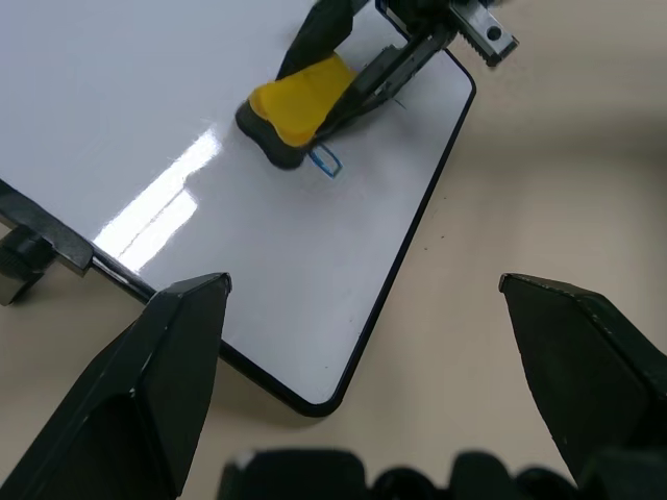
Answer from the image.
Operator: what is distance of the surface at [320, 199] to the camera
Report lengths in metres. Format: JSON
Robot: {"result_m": 0.193}
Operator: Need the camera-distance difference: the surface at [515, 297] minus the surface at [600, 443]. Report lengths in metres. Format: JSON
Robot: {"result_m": 0.032}
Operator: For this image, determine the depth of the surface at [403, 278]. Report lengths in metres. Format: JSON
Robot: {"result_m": 0.204}
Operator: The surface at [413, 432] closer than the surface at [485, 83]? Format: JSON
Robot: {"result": true}
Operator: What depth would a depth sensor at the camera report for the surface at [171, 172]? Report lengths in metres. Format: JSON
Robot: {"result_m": 0.156}
